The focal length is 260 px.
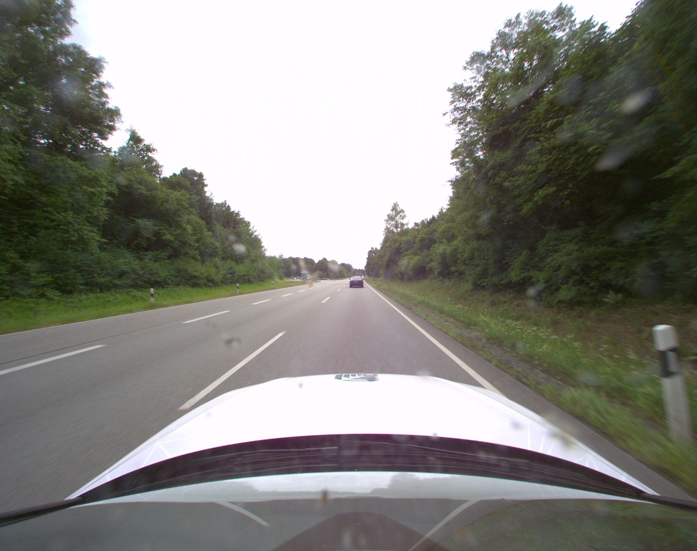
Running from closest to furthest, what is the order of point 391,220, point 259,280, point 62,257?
point 62,257 < point 259,280 < point 391,220

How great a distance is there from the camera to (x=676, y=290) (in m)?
5.62

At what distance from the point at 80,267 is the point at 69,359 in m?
14.3

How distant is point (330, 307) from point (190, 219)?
25.8m

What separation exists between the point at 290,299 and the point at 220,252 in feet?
68.8

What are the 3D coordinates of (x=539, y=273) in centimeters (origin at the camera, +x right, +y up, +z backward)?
(631, 7, -864)

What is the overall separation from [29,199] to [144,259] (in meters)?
6.59

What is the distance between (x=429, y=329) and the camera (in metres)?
7.24

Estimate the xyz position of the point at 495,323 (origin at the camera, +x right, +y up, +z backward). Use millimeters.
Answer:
(3958, -1285, -7040)

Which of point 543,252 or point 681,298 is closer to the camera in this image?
point 681,298

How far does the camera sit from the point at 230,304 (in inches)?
600

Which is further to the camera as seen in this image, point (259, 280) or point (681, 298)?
point (259, 280)

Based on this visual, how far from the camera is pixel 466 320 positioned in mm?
8339

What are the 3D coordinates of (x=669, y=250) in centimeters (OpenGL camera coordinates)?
(683, 52, -550)

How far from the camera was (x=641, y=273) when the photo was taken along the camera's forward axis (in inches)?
246

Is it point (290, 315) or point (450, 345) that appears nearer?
point (450, 345)

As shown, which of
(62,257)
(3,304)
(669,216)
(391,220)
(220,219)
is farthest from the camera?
(391,220)

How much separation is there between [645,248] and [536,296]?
11.6 feet

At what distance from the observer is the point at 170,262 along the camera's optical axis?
25190 mm

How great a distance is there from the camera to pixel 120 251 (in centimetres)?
2084

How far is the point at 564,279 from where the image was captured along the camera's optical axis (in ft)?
27.4

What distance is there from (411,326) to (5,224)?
21.0 metres

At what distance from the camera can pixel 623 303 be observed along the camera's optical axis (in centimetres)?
656
